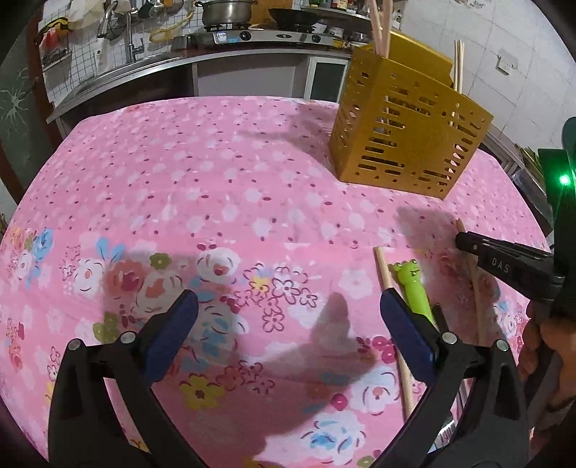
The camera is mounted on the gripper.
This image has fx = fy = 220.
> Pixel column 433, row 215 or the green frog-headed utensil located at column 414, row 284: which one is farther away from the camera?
It would be pixel column 433, row 215.
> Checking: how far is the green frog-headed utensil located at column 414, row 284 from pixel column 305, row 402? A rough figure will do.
About 0.11 m.
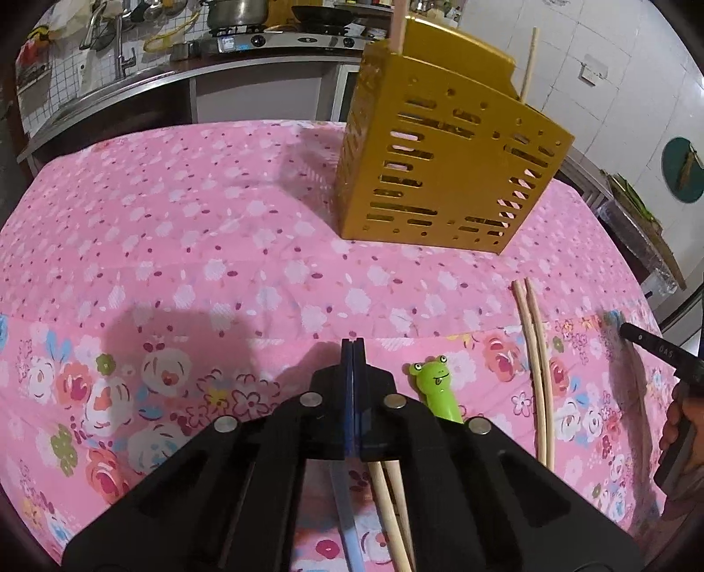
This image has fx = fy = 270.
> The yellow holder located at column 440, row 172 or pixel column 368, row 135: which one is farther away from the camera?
It would be the yellow holder located at column 440, row 172.
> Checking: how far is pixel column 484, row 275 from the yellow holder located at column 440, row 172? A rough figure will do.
About 0.09 m.
